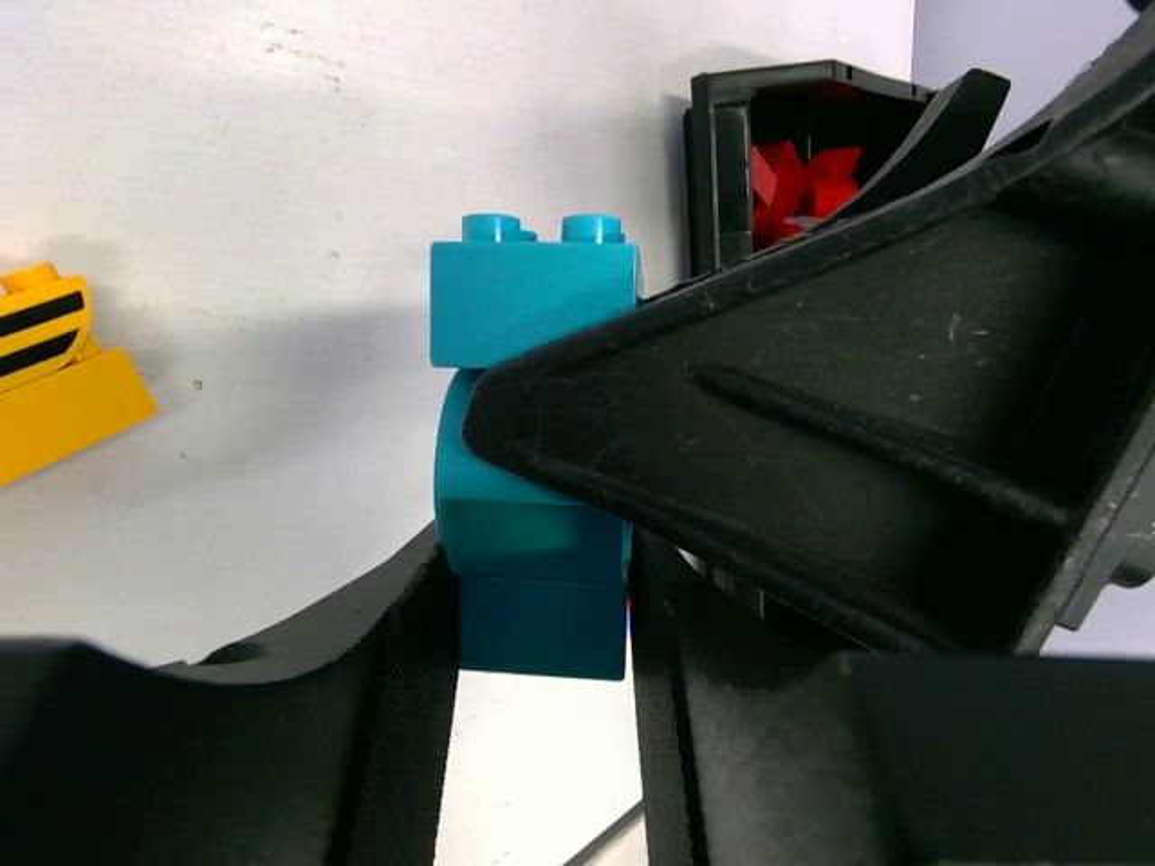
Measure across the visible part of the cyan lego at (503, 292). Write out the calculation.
Real size: about 3.0 cm
Edges: (432, 292), (636, 292)
Size in the image = 636 - 432 = 204 px
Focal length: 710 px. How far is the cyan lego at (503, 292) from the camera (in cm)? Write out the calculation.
Depth = focal length * real size / size in the image = 710 * 3.0 / 204 = 10.4 cm
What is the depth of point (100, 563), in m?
0.202
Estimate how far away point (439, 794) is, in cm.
11.4
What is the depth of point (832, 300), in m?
0.089
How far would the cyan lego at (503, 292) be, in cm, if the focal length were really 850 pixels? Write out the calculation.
Depth = focal length * real size / size in the image = 850 * 3.0 / 204 = 12.5 cm
